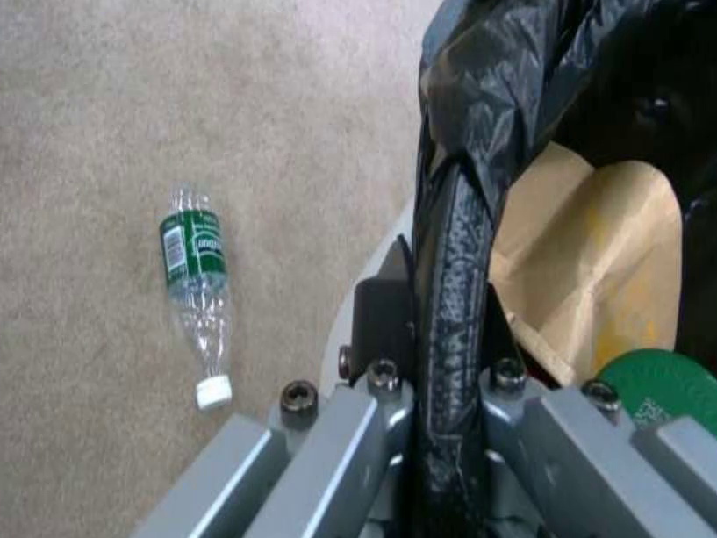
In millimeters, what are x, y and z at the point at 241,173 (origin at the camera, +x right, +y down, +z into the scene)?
(-153, -94, 571)

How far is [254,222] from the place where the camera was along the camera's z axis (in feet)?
1.819

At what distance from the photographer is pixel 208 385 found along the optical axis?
1.402 feet

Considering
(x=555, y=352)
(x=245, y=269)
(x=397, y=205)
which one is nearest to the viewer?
(x=555, y=352)

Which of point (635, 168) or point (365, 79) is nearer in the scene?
point (635, 168)

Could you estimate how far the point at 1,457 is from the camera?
0.363 m

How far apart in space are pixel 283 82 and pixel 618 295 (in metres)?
0.595

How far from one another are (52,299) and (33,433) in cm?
9.5

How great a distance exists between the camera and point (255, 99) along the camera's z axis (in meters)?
0.623

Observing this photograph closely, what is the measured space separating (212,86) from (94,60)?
5.38 inches

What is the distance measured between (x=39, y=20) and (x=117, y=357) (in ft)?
1.045

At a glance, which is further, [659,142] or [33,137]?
[33,137]

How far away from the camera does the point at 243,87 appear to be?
61.9 cm

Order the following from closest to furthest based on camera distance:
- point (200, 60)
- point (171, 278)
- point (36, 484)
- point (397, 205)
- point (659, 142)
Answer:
point (659, 142) < point (36, 484) < point (171, 278) < point (200, 60) < point (397, 205)

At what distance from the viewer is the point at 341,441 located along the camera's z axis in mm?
75

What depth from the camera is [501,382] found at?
91mm

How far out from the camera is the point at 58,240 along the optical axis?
438 millimetres

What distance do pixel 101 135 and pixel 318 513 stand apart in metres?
0.535

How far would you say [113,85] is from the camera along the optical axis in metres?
0.523

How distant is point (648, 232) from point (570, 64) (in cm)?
7.2

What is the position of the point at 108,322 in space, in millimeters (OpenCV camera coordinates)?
(-249, 40, 435)

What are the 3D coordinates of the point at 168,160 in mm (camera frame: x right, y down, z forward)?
(-229, -98, 524)

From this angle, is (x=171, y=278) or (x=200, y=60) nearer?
(x=171, y=278)
